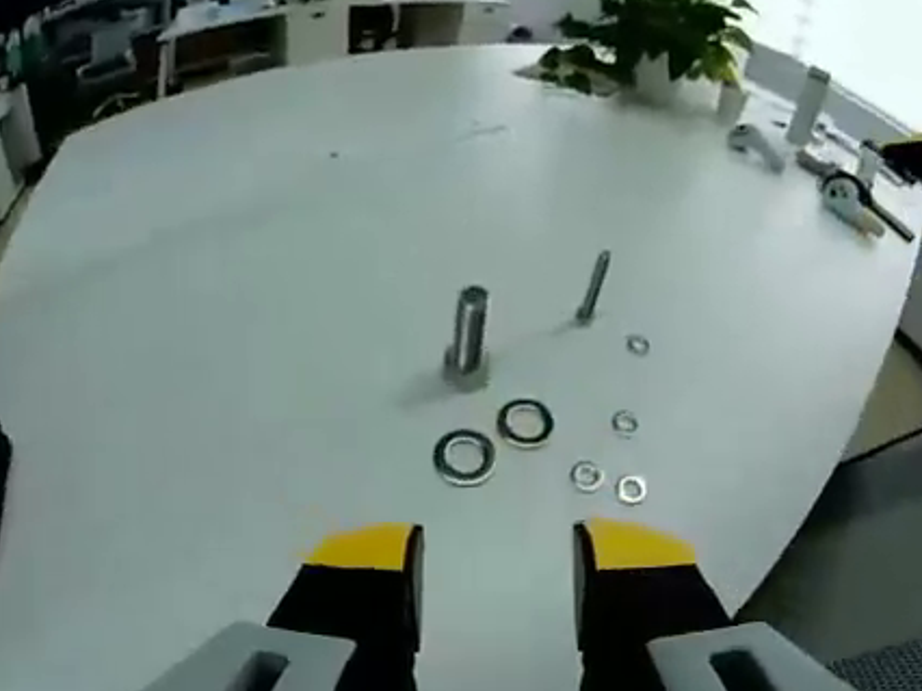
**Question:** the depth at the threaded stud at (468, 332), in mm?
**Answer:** I'd say 265 mm.

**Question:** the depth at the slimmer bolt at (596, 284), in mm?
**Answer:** I'd say 325 mm.

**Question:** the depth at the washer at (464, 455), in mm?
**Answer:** I'd say 256 mm.

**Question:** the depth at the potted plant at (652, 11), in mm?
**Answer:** I'd say 718 mm.

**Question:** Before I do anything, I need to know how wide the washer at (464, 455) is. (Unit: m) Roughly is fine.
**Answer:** Around 0.03 m across.

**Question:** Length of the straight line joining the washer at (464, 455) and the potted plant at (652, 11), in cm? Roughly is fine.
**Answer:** Just about 90 cm.

